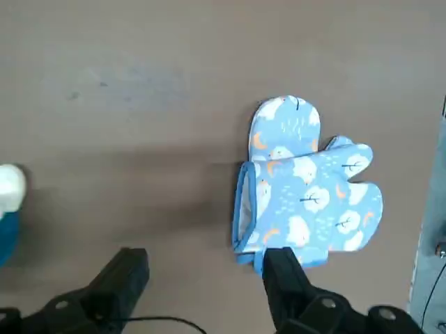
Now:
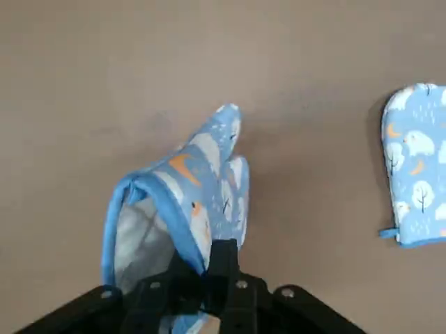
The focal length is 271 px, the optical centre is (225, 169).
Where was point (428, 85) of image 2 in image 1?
[297, 99]
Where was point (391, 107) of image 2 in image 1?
[260, 114]
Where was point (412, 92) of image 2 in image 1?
[282, 102]
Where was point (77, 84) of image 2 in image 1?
out of view
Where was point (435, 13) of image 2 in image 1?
[311, 29]
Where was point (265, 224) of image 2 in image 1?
[95, 235]
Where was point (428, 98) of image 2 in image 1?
[297, 113]
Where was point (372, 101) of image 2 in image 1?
[243, 104]
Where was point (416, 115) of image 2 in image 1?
[284, 129]
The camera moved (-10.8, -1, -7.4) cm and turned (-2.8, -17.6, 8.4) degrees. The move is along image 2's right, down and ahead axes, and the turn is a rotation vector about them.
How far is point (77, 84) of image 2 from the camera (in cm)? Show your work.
Match in image 1: out of view, so can't triangulate
Depth by eye ≈ 39.2 cm
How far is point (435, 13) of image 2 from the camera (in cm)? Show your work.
Match in image 1: (311, 29)
Lens distortion: small
With the camera's turn undone = (311, 29) rotated by (2.8, 17.6, -8.4) degrees = (392, -32)
Disparity in y = -32 - 13 = -45 px
Pixels from centre = -32 - 169 = -201 px
Depth = (focal length × move down - pixels from centre × move ahead) / disparity = (271 × (-1) - (-201) × (-7.4)) / (-45) = (-271 - 1487.4) / (-45) = -1758.4 / (-45) = 39.1 cm
